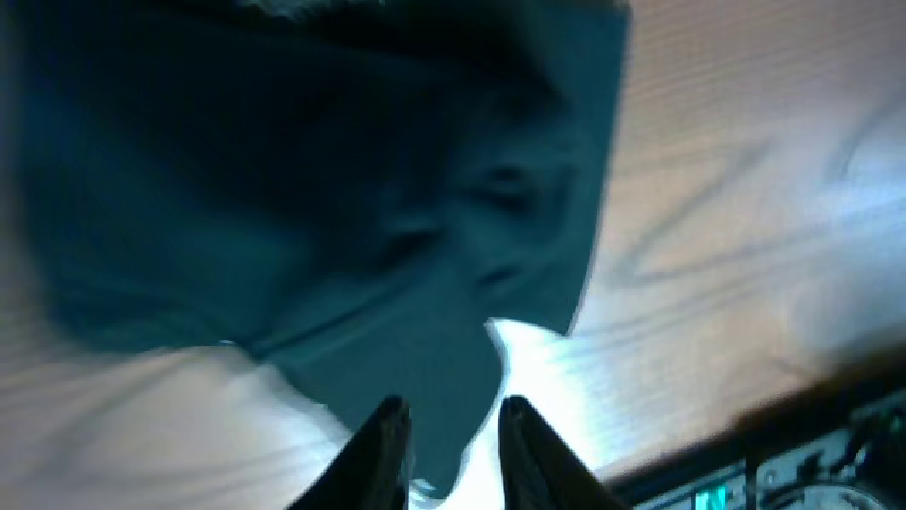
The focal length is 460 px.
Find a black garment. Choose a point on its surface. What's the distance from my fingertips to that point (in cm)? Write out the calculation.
Where the fingertips would meet: at (452, 418), depth: about 9.5 cm
Black garment: at (313, 189), depth: about 20.1 cm
Ahead = object depth - fingertip depth = 20.1 - 9.5 = 10.6 cm
Right of the fingertips: about -6.2 cm
Down from the fingertips: about -6.3 cm
Straight-line distance = sqrt(ahead^2 + right^2 + down^2) = sqrt(10.6^2 + (-6.2)^2 + (-6.3)^2) = 13.8 cm
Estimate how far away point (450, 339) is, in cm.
24.8
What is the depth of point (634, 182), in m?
0.237
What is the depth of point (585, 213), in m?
0.236
